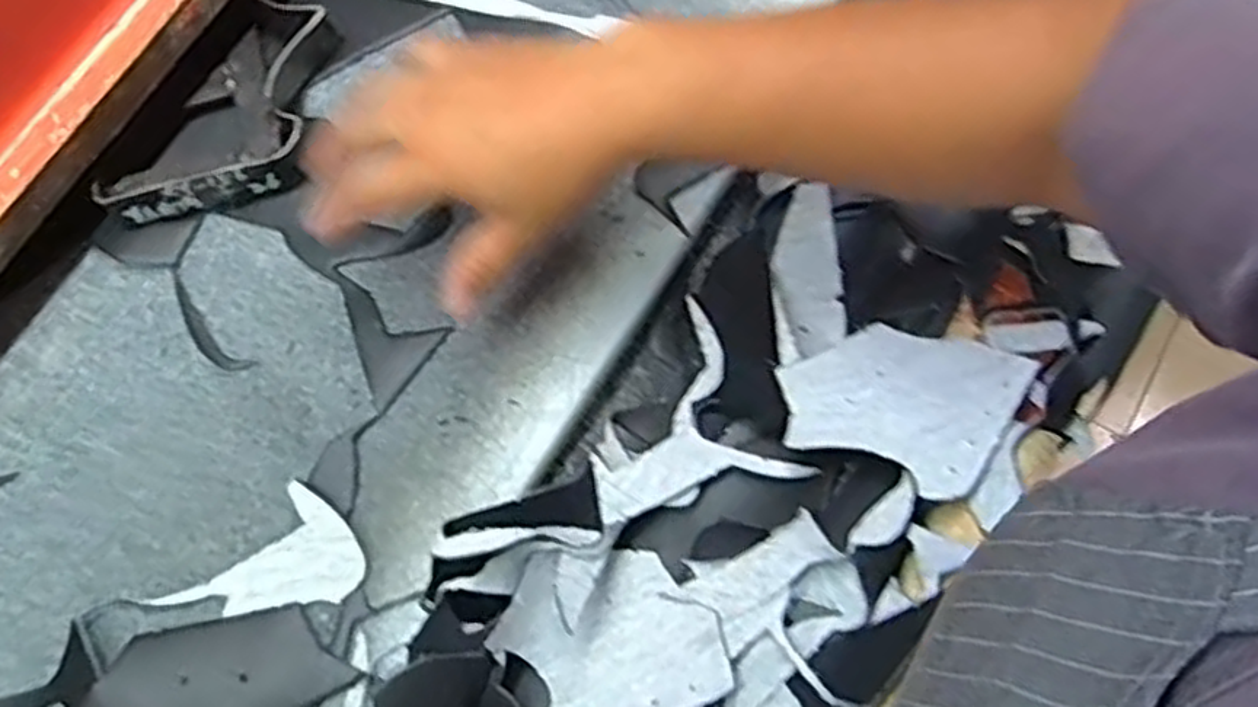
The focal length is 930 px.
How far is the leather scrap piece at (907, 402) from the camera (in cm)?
47.4
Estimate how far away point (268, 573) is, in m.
0.447
